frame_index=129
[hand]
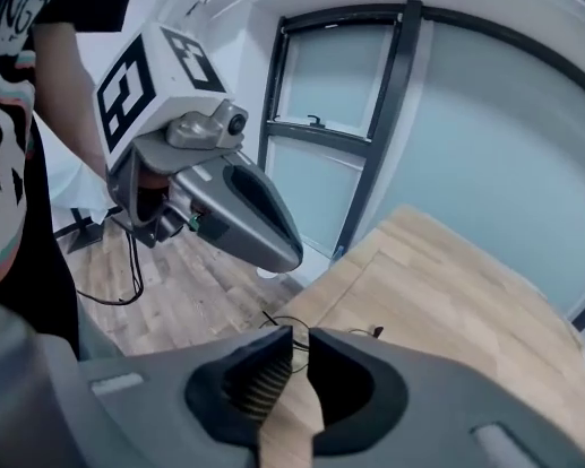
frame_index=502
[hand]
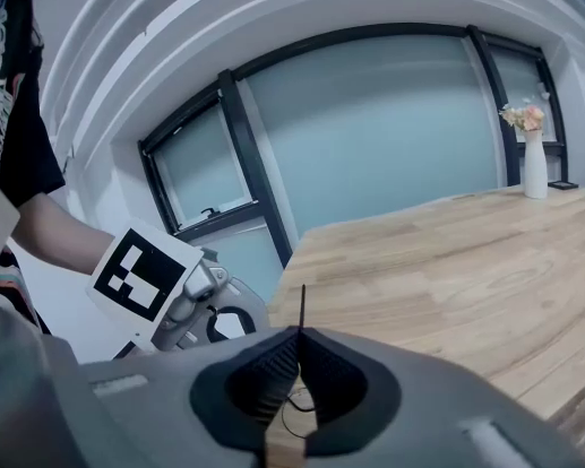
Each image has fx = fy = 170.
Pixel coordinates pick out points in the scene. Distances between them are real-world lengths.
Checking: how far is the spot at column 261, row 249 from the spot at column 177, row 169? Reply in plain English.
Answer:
They're about 96.7 cm apart.
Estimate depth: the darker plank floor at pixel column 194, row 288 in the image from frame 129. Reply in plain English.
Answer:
It's about 103.7 cm away.
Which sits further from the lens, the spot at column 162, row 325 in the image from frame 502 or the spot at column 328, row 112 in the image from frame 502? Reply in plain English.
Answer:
The spot at column 328, row 112 in the image from frame 502, it's more distant.
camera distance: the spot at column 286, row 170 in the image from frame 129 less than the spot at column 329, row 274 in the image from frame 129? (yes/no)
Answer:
no
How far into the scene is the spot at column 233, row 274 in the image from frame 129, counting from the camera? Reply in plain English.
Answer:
The camera is 119.6 cm from the spot at column 233, row 274 in the image from frame 129.
